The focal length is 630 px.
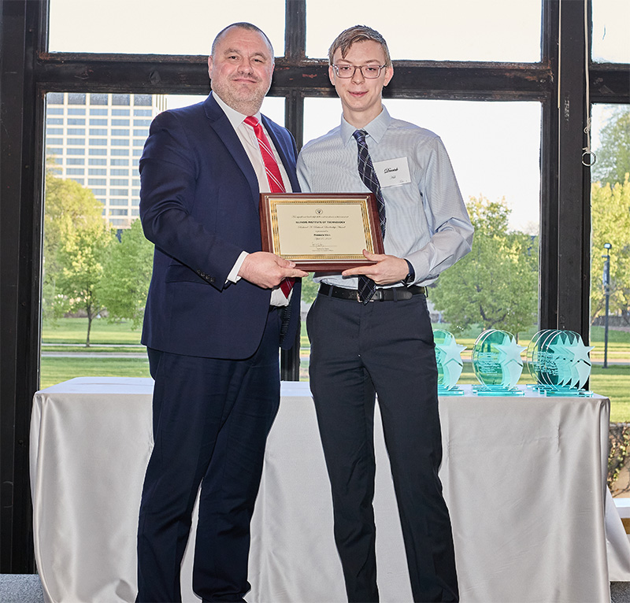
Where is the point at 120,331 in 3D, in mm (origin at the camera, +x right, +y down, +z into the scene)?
(-956, 145, 3092)

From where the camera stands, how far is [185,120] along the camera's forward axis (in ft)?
6.59

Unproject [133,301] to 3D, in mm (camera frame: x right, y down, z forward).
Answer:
(-892, -2, 3084)

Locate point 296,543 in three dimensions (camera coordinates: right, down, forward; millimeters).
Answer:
(-70, 916, 2375)

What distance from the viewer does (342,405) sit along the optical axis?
6.38 feet

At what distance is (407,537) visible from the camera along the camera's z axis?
191cm

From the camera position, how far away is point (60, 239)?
120 inches

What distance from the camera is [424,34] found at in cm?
307

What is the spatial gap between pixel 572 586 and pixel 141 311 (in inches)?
86.9

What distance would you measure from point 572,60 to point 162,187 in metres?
2.21

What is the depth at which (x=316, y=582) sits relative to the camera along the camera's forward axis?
237cm

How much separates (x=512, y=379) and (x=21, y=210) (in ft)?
7.68

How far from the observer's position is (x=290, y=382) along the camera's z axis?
274 cm

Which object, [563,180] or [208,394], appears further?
[563,180]

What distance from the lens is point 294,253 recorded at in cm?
187

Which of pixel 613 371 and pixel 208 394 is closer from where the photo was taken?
pixel 208 394

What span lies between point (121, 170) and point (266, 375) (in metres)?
1.49

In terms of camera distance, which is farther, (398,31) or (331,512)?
(398,31)

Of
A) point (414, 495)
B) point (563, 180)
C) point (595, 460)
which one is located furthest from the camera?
point (563, 180)

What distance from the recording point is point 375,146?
6.61 ft

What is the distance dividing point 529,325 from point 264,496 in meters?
1.58

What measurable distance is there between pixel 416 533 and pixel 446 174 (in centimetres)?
110

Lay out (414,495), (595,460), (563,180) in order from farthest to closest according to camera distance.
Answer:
(563,180), (595,460), (414,495)
